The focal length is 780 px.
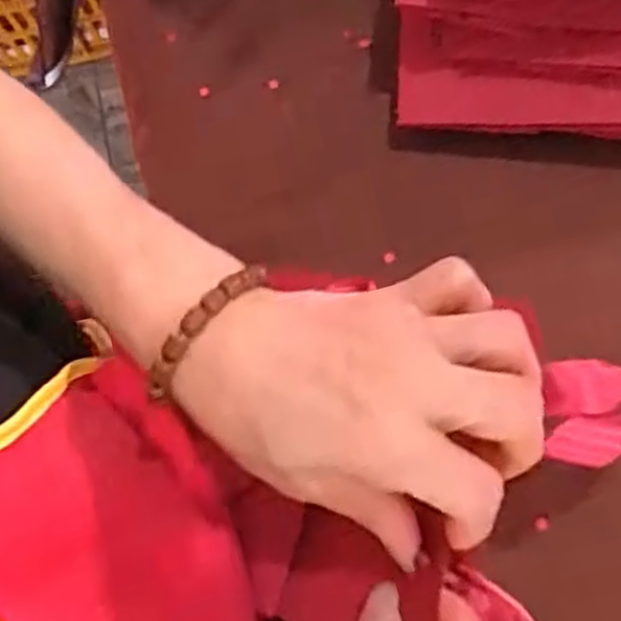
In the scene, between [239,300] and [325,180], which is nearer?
[239,300]

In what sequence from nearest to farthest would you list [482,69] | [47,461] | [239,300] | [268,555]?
1. [47,461]
2. [239,300]
3. [268,555]
4. [482,69]

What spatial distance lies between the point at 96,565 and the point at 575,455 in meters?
0.164

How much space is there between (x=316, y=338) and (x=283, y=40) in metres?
0.211

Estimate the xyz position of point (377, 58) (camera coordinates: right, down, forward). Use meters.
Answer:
(0.036, -0.133, 0.395)

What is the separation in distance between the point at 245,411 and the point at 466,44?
21.5cm

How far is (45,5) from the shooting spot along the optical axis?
89.3 centimetres

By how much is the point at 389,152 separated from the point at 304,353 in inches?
6.93

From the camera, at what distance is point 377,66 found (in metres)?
0.395

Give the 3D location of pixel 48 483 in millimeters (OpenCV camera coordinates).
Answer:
(-75, 49, 233)

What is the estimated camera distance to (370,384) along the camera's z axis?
0.245m

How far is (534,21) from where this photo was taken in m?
0.346

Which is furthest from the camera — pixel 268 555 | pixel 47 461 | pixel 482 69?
pixel 482 69

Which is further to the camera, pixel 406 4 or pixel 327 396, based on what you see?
pixel 406 4

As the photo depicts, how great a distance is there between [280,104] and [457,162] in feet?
0.318

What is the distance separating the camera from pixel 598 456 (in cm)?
27.8

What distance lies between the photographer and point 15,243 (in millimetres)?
273

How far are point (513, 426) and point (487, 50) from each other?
0.194 meters

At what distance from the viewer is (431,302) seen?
0.884ft

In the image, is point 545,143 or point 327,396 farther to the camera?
point 545,143

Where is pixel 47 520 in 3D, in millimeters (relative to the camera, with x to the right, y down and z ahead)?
(-73, 58, 228)

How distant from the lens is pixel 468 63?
364mm

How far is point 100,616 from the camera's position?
24.1 cm
